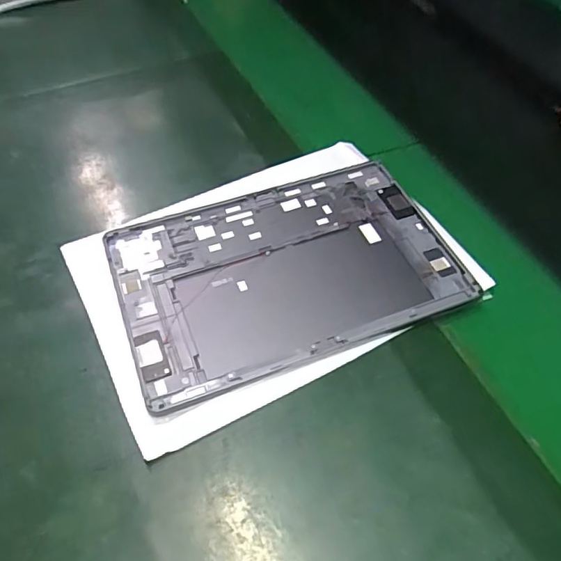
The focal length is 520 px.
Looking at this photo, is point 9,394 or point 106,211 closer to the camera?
point 9,394

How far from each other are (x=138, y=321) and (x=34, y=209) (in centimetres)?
15.7

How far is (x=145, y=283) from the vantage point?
0.396 m

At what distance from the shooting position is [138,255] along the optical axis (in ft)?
1.358

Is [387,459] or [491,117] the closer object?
[387,459]

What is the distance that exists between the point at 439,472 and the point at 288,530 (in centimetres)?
10.0

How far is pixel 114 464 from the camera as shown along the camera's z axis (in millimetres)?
314

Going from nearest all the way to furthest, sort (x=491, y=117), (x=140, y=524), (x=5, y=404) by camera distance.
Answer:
(x=140, y=524) → (x=5, y=404) → (x=491, y=117)

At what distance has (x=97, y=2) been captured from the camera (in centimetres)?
70.6

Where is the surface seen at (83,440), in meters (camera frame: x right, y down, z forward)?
(-0.123, 0.100, 0.323)

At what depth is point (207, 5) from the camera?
0.781 m

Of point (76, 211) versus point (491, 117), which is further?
point (491, 117)

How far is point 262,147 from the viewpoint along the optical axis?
0.508 m

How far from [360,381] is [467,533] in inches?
4.30

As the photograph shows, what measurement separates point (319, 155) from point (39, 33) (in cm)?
46.3

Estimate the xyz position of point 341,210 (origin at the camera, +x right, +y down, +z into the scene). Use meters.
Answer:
(0.053, -0.061, 0.450)

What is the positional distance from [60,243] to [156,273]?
9.0 centimetres

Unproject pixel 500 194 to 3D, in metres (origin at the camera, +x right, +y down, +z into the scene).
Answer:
(0.249, -0.097, 0.585)

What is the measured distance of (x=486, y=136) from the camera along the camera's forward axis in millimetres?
628

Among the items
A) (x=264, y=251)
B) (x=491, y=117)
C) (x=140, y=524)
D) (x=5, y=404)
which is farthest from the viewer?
(x=491, y=117)

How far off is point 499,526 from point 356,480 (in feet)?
0.276

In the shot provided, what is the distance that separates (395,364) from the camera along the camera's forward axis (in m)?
0.364

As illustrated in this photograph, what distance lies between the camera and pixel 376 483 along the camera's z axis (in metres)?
0.314
